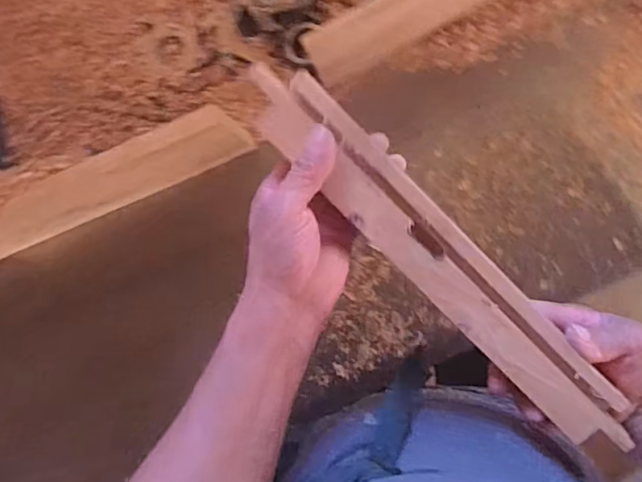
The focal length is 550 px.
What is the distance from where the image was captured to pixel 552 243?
585 mm

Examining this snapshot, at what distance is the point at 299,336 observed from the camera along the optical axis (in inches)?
14.80

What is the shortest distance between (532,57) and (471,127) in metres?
0.10

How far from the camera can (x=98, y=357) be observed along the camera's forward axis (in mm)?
711

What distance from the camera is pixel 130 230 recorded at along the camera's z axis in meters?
0.71

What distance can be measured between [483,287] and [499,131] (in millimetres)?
264

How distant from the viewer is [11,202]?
0.58m

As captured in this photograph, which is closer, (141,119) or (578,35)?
(578,35)

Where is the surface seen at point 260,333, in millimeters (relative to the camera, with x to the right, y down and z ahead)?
(-40, 62, 367)

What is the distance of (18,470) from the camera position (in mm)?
682

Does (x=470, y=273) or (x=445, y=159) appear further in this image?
(x=445, y=159)

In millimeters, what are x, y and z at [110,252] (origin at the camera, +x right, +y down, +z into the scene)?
(-266, 15, 705)

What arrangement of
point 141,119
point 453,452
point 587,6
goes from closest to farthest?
point 453,452, point 587,6, point 141,119

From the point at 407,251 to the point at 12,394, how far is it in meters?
0.56

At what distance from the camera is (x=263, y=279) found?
364mm

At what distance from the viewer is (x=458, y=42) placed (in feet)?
1.98

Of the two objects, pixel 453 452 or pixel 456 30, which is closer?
pixel 453 452

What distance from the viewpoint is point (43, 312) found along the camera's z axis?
2.288 ft

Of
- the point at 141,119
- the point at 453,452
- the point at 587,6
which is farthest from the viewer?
the point at 141,119

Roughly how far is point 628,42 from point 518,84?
121 mm

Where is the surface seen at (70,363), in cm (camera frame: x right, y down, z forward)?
(-31.4, 15.3, 70.1)

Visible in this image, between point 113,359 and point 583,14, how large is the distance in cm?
69.4

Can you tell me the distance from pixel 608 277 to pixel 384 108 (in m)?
0.31
